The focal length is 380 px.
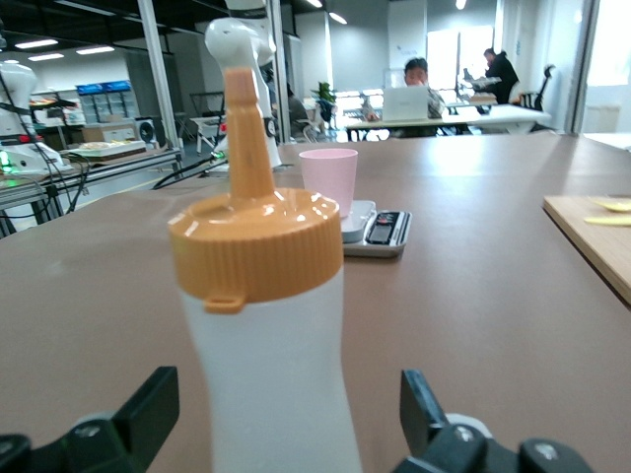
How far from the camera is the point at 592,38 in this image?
1.25 metres

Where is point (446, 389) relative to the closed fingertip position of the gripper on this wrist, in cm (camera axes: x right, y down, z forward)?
(9.7, 4.2, 9.0)

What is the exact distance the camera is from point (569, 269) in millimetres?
406

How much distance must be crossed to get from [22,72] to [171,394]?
1.74m

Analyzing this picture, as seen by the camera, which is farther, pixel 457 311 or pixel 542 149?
pixel 542 149

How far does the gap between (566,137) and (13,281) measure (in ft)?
5.20

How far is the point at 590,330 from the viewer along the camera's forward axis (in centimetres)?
30.4

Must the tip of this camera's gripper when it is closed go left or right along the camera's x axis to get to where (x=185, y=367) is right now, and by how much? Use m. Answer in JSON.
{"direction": "left", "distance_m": 0.092}

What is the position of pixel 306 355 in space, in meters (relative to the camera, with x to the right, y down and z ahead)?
(-0.003, 0.032, 0.105)

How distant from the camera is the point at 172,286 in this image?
43.0cm

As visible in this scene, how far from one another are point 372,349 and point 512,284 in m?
0.18

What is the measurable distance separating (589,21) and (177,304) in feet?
5.08

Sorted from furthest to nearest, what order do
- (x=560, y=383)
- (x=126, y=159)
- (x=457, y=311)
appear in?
(x=126, y=159), (x=457, y=311), (x=560, y=383)

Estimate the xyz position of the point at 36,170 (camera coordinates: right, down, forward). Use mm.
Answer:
(-1056, -253, 1420)

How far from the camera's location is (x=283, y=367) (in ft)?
0.34

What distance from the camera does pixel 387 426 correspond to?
22.9 centimetres

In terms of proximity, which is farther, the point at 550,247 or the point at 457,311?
the point at 550,247

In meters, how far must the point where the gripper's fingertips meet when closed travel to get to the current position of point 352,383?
0.12

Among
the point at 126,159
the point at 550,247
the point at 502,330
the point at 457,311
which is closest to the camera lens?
the point at 502,330

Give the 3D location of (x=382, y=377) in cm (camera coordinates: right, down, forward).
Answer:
(4.5, 9.9, 26.9)

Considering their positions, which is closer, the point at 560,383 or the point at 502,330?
the point at 560,383

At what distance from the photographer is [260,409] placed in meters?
0.11

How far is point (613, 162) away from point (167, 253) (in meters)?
1.02

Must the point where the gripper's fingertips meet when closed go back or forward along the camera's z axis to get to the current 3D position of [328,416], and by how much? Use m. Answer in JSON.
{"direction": "back", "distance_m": 0.046}

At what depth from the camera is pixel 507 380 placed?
0.26m

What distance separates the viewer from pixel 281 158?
1.31m

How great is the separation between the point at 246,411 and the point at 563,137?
62.26 inches
